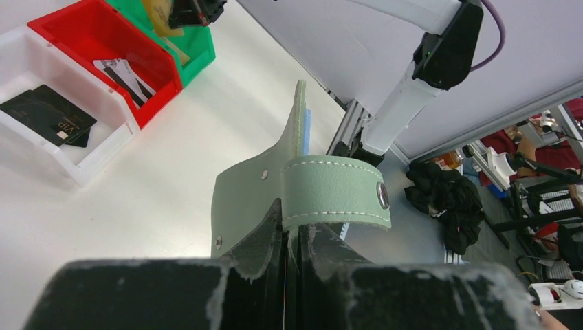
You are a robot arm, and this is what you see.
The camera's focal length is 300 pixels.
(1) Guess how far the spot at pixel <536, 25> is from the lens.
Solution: approx. 0.646 m
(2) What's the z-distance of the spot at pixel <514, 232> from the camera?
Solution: approx. 3.587 m
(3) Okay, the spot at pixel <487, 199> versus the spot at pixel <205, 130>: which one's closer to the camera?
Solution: the spot at pixel <205, 130>
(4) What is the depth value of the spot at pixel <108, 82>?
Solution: approx. 0.415 m
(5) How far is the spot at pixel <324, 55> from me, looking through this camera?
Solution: approx. 0.877 m
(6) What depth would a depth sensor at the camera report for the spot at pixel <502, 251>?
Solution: approx. 3.161 m
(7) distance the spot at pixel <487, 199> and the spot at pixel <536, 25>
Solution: approx. 3.408 m
